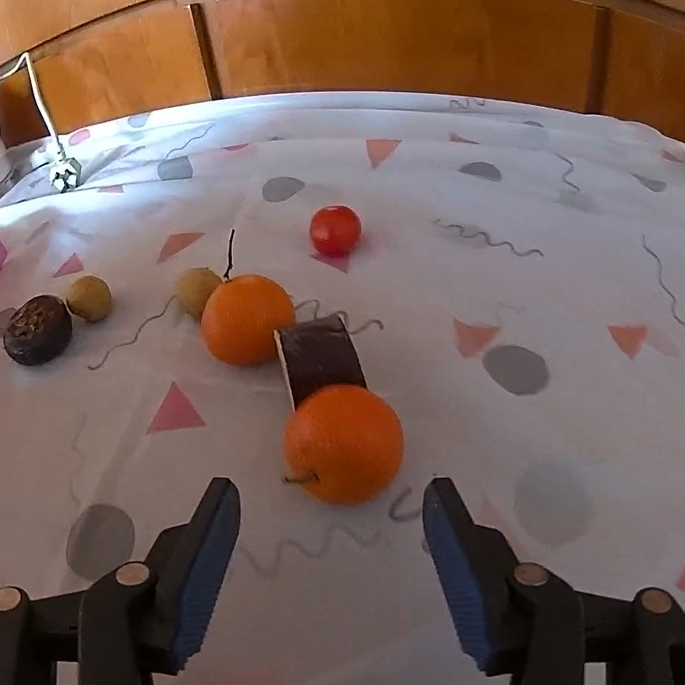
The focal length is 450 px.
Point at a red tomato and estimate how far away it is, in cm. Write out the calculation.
Location: (333, 226)
Edges: (310, 231), (360, 231)
Apparent span = 360 - 310 = 50 px
True span: about 2.8 cm
Distance from the camera = focal length * true span / apparent span = 450 * 2.8 / 50 = 25.2 cm
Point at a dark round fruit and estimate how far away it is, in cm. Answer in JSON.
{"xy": [38, 331], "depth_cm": 19.7}
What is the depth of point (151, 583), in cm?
6.9
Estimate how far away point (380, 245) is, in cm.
24.7
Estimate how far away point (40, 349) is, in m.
0.197
